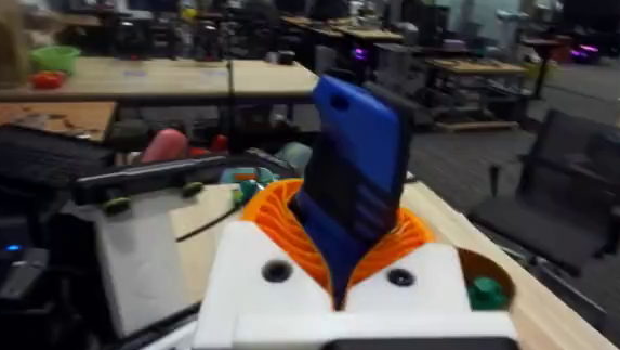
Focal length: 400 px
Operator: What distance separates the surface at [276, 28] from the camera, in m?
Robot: 4.587 m
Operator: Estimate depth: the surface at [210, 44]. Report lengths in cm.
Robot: 304.9 cm
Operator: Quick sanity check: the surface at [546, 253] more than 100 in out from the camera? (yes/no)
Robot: no
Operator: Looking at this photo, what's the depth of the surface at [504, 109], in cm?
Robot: 425.8 cm
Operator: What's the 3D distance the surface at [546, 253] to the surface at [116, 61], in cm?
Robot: 260.8 cm
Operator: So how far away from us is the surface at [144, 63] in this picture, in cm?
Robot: 254.1 cm
